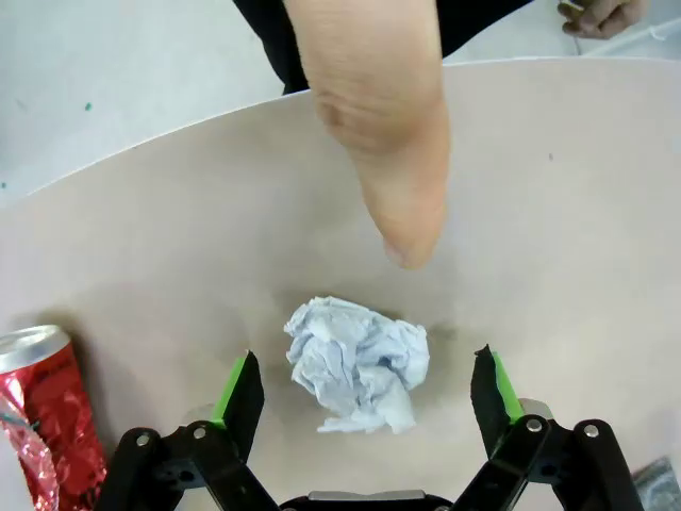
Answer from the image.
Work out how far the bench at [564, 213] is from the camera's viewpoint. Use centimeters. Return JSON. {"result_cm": 15.7}
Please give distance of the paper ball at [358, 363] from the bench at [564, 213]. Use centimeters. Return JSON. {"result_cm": 11.5}
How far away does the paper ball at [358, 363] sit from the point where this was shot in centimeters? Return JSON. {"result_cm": 13.7}
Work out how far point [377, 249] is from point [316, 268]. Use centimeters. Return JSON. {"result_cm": 2.5}
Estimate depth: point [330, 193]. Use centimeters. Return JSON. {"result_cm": 14.7}
